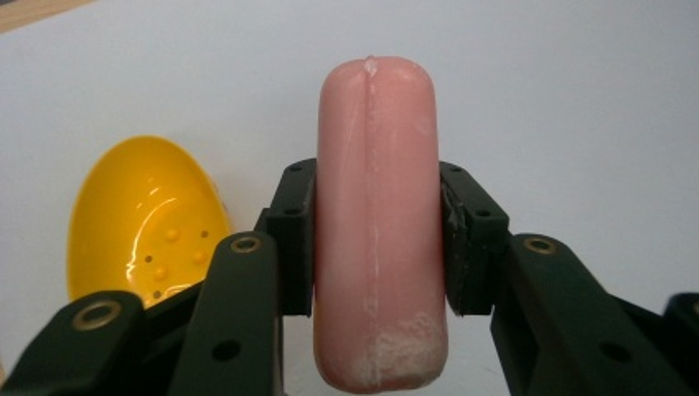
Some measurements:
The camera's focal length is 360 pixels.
**Question:** Camera distance of the point at (548, 325)?
**Answer:** 5.7 centimeters.

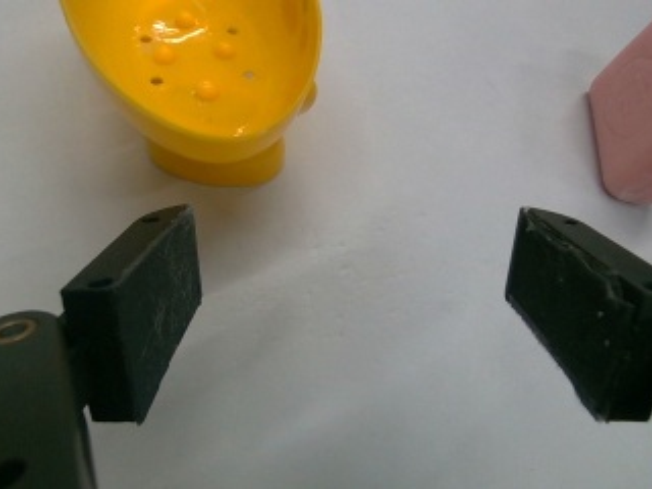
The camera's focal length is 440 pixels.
**Question:** Camera distance of the point at (174, 255)?
**Answer:** 9.0 centimeters.

